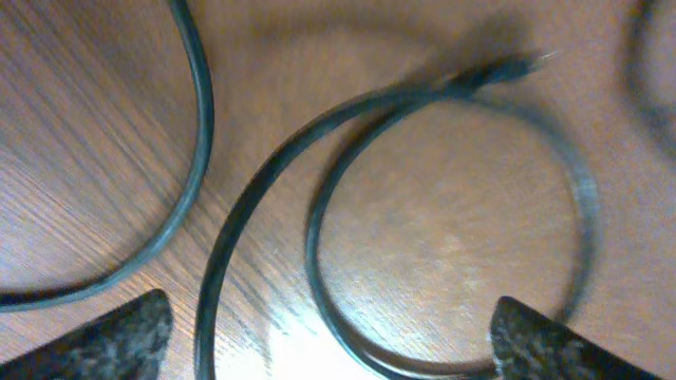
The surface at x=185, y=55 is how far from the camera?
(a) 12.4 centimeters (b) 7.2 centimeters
(a)
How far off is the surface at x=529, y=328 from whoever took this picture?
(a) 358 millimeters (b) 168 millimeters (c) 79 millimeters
(c)
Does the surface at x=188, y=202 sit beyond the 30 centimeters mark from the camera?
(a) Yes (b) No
(b)
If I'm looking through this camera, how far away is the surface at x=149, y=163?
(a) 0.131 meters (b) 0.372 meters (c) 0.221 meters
(a)
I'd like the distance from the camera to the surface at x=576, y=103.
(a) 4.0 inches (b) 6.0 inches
(b)
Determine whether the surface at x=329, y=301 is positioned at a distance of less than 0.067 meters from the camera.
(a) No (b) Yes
(a)
